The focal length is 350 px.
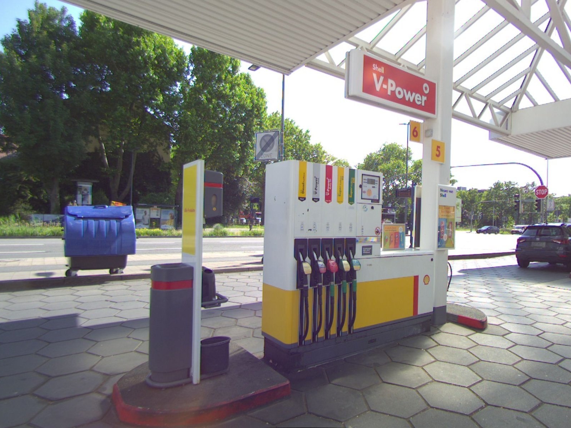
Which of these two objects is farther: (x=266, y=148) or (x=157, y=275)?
(x=266, y=148)

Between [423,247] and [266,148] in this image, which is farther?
[266,148]

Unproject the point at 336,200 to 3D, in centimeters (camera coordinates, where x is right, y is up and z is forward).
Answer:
(53, 14, 360)

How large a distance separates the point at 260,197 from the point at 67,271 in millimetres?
5708

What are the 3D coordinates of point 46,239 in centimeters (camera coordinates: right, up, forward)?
(-1200, -122, 1856)

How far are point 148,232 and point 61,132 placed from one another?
1850 centimetres

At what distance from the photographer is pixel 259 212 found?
346 centimetres

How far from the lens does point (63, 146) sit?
31663 millimetres

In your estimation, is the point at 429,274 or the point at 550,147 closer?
the point at 429,274

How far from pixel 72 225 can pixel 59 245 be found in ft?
1.44

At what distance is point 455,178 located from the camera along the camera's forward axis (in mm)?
73269

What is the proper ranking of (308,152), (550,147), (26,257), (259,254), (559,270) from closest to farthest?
(259,254)
(559,270)
(26,257)
(550,147)
(308,152)

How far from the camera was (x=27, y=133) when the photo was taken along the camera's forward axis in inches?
1189

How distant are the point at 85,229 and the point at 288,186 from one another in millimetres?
5791

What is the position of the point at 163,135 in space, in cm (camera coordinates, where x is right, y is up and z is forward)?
(-1338, 833, 3992)

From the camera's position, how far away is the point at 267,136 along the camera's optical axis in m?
12.5

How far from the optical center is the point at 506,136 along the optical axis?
14531 millimetres

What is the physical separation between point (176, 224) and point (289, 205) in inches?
39.9

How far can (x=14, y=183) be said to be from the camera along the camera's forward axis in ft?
119

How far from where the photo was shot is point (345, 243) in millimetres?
3660

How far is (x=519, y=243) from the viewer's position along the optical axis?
454 inches

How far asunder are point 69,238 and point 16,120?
3061 cm

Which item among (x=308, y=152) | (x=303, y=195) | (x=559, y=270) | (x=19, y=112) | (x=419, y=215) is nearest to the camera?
(x=303, y=195)
